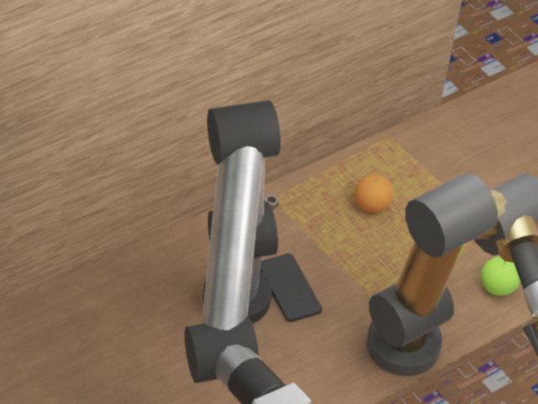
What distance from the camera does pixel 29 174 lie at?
3.245m

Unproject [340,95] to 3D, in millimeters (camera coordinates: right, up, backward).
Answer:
(156, 231, -3680)

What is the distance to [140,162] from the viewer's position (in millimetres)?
3424

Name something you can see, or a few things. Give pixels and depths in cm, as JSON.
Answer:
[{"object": "phone", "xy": [290, 288], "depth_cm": 306.5}]

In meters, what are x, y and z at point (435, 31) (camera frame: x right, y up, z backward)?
(0.367, 0.374, -3.729)

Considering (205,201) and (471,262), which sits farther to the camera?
(205,201)

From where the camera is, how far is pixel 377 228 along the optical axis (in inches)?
125.44

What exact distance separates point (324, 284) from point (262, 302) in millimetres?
143

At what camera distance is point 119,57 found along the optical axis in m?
3.169

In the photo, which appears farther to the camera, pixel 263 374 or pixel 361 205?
pixel 361 205

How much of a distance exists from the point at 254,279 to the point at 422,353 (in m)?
0.320

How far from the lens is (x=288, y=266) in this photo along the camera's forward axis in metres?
3.099

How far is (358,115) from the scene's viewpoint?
3.775 meters

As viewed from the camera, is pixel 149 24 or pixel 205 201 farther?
pixel 205 201

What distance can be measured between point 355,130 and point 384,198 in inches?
25.85

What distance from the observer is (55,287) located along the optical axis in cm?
304.0

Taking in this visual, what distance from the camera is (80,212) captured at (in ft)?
11.214

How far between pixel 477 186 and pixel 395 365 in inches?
16.78
